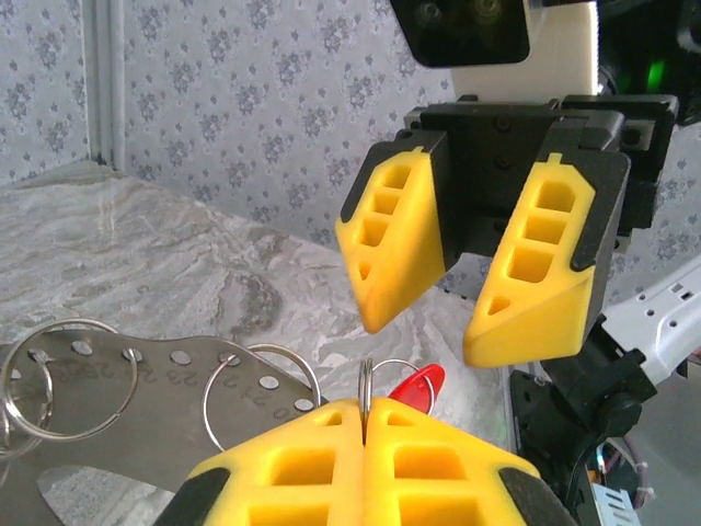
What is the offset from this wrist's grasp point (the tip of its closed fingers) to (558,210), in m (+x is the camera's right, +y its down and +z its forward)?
(0.060, -0.051, 0.037)

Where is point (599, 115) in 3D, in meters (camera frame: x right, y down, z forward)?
(0.077, -0.047, 0.135)

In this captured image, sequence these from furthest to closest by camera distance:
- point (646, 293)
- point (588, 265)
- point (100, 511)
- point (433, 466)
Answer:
point (646, 293) > point (100, 511) > point (588, 265) > point (433, 466)

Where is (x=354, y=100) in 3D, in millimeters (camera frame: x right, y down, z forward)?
(-2, -249, 655)

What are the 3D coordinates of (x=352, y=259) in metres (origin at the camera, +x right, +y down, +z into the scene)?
(-0.001, -0.001, 0.143)

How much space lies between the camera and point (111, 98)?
724mm

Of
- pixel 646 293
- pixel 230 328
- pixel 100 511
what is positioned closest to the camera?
pixel 100 511

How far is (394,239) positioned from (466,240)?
0.06 m

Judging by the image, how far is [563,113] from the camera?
14.0 cm

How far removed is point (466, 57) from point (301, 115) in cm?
57.9

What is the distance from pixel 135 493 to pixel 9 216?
423 mm

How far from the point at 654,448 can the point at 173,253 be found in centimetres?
63.6

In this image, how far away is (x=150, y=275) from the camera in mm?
515

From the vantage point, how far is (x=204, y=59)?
2.219 feet

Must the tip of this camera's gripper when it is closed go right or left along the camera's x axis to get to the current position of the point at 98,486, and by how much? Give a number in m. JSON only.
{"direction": "left", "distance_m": 0.189}

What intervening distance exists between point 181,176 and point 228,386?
65.0 cm

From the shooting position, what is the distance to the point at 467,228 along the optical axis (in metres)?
0.19

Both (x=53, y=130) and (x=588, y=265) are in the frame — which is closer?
(x=588, y=265)

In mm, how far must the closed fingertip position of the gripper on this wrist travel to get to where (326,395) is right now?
360

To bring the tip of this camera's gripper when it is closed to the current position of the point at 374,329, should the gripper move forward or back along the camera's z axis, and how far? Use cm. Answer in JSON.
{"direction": "forward", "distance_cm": 4.7}

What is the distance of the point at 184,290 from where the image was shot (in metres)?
0.51

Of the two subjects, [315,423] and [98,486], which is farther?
[98,486]

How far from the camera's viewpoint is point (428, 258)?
16.6 centimetres

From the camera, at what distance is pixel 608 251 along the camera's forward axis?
0.12 meters

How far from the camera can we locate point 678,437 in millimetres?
523

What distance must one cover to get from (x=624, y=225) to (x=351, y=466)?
13.9cm

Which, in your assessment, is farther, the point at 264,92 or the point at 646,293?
the point at 264,92
